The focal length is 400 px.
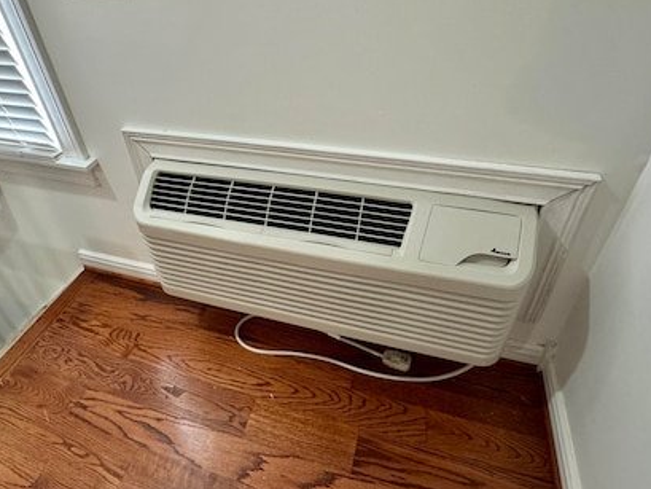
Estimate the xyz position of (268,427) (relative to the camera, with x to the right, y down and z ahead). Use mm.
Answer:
(-177, 522, 1234)

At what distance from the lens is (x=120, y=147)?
121 centimetres

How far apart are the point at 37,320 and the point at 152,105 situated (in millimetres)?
1023

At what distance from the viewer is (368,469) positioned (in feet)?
3.83

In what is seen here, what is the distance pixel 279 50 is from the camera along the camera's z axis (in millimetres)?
875

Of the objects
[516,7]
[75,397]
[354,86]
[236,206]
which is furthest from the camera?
[75,397]

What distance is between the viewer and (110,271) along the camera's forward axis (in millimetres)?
1659

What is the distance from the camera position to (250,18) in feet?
2.75

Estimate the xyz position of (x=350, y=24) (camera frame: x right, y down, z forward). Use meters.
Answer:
(0.05, -0.47, 0.80)

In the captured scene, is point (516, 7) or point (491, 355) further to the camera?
point (491, 355)

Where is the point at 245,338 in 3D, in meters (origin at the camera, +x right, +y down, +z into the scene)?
(-0.29, 0.32, 1.44)

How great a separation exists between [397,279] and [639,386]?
0.46 meters

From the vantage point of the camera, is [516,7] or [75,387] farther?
[75,387]

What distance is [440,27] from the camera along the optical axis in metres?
0.77

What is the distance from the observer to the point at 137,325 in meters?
1.50

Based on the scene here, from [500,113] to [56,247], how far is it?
176 centimetres

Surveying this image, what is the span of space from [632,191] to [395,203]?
49 centimetres

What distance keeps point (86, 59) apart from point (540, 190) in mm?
1222

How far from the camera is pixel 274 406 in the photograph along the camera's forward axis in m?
1.28

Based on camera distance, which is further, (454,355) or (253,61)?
(454,355)

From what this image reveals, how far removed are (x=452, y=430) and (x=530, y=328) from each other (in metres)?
0.37

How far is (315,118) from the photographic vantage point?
97cm

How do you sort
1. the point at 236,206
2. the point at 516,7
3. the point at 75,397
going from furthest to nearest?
the point at 75,397, the point at 236,206, the point at 516,7
